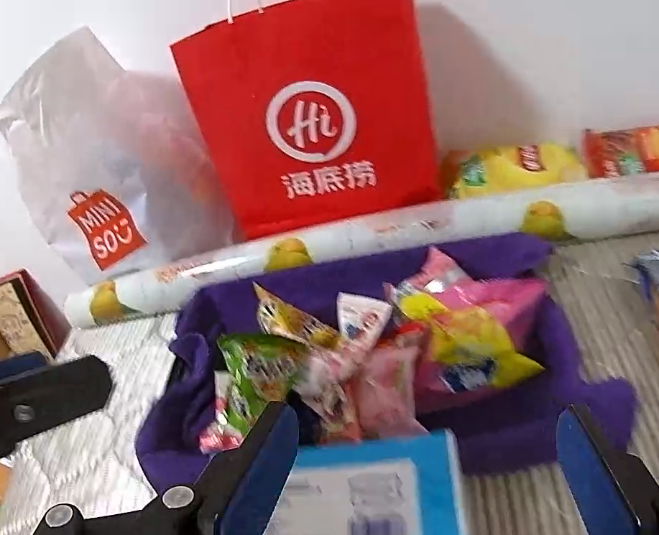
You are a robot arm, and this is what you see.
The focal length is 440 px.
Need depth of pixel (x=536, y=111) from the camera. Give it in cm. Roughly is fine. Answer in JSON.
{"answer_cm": 49}
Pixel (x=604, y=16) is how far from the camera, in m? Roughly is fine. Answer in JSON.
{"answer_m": 0.40}
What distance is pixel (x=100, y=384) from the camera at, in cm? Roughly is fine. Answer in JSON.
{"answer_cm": 13}
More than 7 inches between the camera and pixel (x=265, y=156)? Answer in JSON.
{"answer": true}
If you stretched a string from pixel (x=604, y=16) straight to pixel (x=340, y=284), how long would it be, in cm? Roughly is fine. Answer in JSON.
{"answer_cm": 45}
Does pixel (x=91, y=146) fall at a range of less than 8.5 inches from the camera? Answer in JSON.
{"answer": false}
